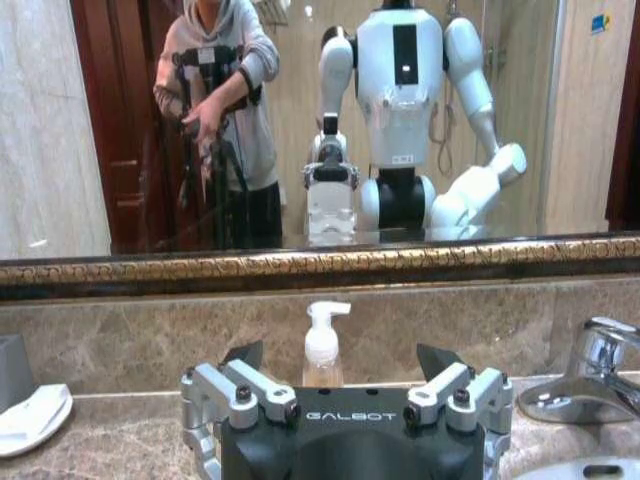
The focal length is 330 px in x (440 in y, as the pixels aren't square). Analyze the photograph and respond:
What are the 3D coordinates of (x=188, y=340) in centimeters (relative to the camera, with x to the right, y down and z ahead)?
(-18.7, 10.0, 45.6)

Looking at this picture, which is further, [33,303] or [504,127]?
[504,127]

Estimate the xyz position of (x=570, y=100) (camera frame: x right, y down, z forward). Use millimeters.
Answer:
(1201, -525, 1582)

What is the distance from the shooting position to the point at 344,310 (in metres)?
0.346

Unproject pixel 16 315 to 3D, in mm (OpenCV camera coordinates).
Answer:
(-419, 72, 450)

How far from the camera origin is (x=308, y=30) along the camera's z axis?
2.334 meters

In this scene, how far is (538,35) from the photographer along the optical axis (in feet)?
5.898

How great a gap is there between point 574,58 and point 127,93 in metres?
2.129

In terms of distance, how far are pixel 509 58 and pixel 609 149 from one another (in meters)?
0.881

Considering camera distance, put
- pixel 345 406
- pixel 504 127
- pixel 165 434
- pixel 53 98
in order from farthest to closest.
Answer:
1. pixel 504 127
2. pixel 53 98
3. pixel 165 434
4. pixel 345 406

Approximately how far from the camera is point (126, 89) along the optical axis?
60.67 inches

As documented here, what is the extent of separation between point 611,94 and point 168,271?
1772 mm

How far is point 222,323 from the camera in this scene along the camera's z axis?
0.450 m

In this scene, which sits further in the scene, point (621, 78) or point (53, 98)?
point (621, 78)

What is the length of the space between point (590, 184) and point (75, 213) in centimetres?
199.0

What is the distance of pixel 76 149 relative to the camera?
91.5 cm

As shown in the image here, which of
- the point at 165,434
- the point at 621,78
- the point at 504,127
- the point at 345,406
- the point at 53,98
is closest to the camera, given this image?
the point at 345,406

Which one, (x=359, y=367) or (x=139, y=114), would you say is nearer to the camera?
(x=359, y=367)

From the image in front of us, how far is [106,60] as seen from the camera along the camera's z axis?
1513 mm

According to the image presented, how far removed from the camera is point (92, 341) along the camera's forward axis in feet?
1.503

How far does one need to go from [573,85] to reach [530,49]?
1.298 ft

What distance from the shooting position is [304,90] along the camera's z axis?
2.422 m

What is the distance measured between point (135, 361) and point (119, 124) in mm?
1425
